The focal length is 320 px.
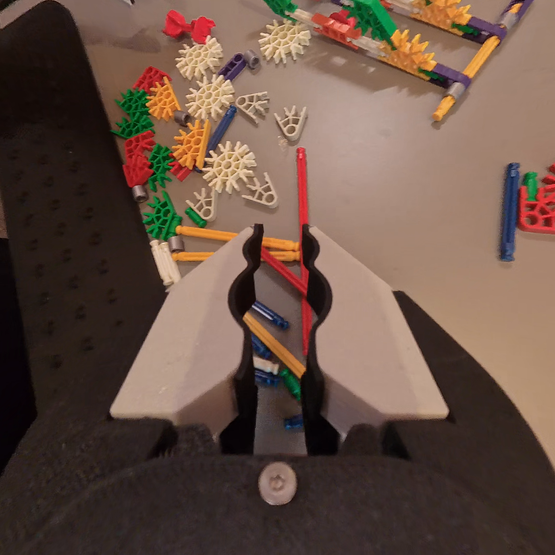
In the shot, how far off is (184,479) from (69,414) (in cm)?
2.9

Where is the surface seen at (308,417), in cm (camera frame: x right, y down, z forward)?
(1.7, 7.4, 17.9)

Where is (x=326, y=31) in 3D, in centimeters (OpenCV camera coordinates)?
(3.5, -17.3, 21.6)

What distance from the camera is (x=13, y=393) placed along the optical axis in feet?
0.670

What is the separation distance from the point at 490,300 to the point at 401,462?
148mm

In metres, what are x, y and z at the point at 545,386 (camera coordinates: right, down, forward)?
(0.128, 0.051, 0.156)

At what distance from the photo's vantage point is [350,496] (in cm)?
5.0

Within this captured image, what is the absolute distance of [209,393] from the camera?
68 mm

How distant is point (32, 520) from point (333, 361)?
0.187ft

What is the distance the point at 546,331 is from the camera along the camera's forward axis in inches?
6.28

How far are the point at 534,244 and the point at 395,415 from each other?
0.520 ft

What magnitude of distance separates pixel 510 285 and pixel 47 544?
197mm

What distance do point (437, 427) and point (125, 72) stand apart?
333 mm

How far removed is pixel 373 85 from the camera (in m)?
0.208

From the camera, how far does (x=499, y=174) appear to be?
17.8 cm

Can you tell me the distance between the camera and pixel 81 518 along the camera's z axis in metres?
0.048

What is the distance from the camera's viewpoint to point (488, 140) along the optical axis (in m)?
0.183

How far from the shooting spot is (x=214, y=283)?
97mm
